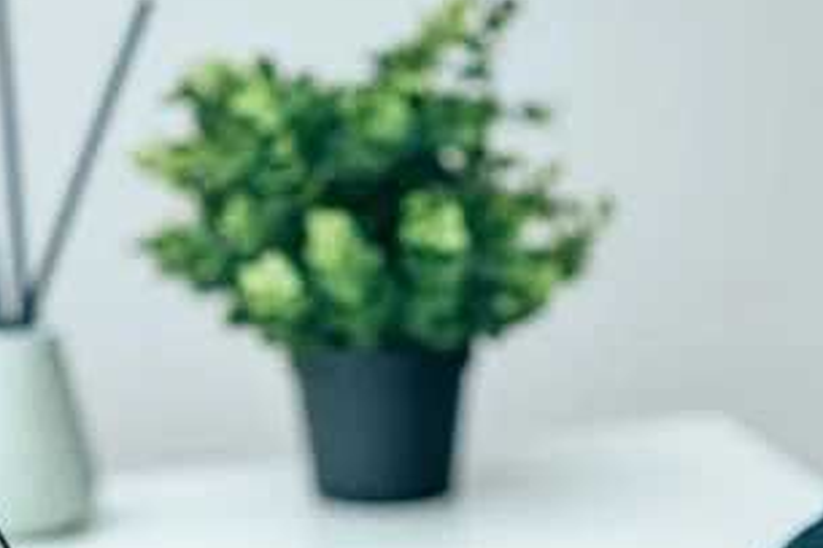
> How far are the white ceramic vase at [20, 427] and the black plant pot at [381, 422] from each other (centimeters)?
That's roughly 17.7 cm.
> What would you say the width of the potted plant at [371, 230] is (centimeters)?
Just about 22.3 cm.
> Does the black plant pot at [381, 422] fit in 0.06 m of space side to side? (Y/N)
N
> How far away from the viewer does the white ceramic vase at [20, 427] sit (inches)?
I'd estimate 60.3 in.
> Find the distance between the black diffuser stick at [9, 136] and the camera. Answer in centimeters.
155.5 cm, roughly.
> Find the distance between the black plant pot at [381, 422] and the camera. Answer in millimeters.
I'd estimate 1553 mm.
